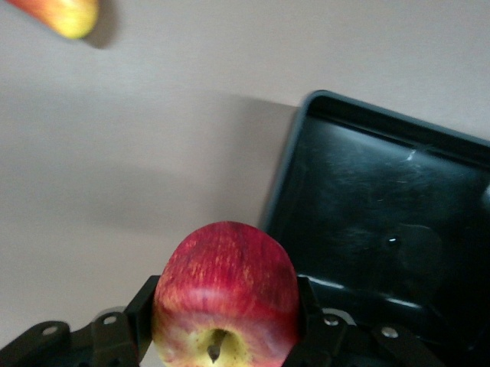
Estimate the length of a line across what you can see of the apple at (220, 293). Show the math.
Real size: about 6.2 cm
Endpoints: (155, 293), (298, 293)
Apparent size = 298 - 155 = 143 px
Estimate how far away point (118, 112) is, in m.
0.31
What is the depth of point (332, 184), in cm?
31.8
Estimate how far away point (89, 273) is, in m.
0.35
